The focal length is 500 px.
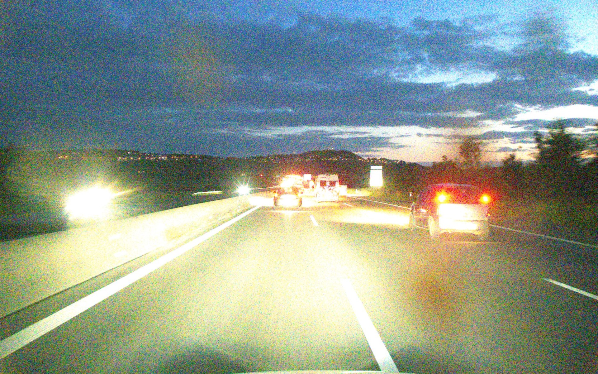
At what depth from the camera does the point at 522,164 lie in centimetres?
3911

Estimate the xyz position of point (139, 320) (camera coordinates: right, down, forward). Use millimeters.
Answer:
(-1891, 1491, 5774)

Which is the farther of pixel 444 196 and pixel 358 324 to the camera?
pixel 444 196

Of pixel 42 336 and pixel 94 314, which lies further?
pixel 94 314

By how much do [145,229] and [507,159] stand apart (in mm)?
35442

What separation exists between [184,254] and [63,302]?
4629 millimetres

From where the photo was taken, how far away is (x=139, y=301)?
267 inches

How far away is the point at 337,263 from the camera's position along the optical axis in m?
10.2

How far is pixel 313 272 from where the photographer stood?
9.10 m

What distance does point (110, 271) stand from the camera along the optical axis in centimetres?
895

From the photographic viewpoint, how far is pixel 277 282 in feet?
26.6

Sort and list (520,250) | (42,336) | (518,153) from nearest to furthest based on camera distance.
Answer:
(42,336), (520,250), (518,153)

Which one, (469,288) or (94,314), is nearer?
(94,314)

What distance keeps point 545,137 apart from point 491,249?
78.1ft

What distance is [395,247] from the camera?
42.5 feet

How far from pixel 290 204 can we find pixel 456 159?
103 ft

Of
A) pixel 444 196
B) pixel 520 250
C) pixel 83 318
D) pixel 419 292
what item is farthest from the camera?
pixel 444 196

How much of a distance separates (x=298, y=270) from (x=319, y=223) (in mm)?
11423

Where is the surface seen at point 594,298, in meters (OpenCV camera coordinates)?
(4.07, 1.53, 7.04)

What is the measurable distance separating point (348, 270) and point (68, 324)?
5100 millimetres

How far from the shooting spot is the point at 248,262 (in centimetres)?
1013

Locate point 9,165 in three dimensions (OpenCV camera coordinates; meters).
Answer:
(-28.49, -1.66, 48.64)

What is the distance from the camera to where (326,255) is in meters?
11.4
